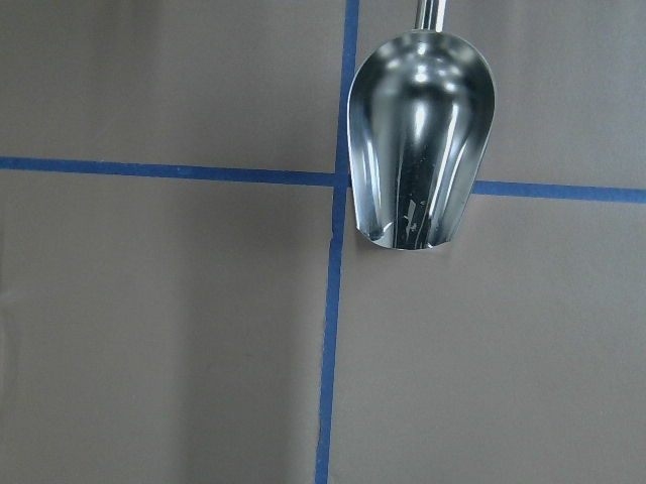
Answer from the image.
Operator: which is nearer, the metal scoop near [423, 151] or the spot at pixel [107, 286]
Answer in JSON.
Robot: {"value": "metal scoop near [423, 151]"}
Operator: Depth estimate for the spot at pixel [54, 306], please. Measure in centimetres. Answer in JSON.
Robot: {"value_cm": 37.3}
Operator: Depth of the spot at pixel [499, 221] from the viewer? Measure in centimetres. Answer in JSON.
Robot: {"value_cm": 34.6}
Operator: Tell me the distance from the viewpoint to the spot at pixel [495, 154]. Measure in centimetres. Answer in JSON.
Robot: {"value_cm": 34.5}
